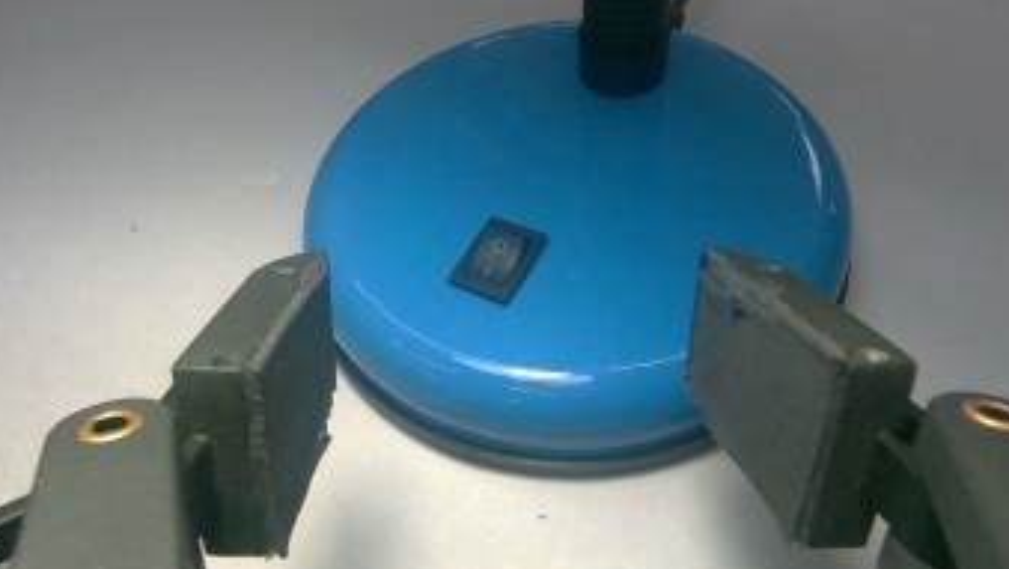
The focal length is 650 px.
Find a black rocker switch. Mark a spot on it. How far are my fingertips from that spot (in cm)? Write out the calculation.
Where the fingertips would meet: at (517, 341), depth ≈ 11.2 cm
Black rocker switch: at (498, 260), depth ≈ 14.6 cm
Forward = object depth - fingertip depth = 14.6 - 11.2 = 3.4 cm
Right of the fingertips ≈ -0.2 cm
Down from the fingertips ≈ -1.6 cm
Straight-line distance = √(forward² + right² + down²) = √(3.4² + (-0.2)² + (-1.6)²) = 3.8 cm
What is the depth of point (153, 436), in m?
0.066
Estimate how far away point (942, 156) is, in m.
0.182
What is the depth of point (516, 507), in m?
0.141
